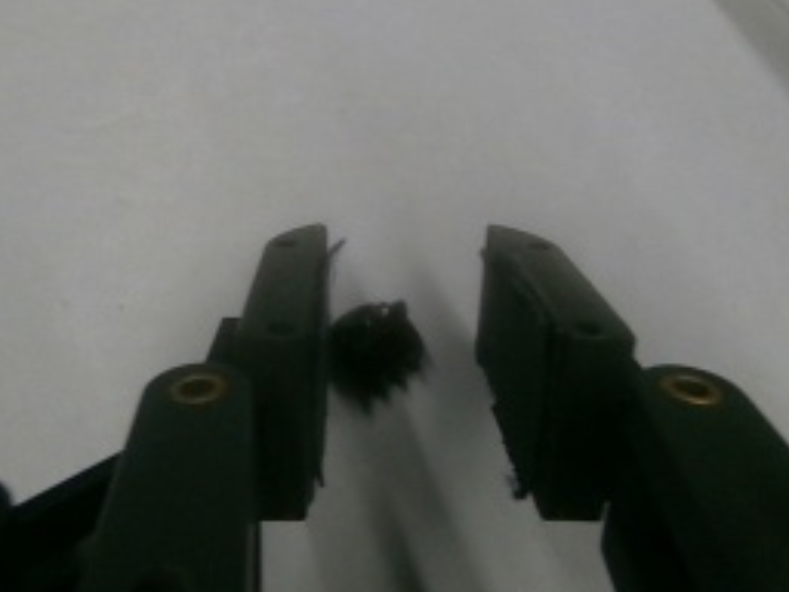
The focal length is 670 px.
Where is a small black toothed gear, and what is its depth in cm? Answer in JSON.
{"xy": [374, 353], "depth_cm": 11.1}
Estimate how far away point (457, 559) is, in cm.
9.7
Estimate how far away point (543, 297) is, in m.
0.077
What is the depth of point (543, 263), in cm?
8.5
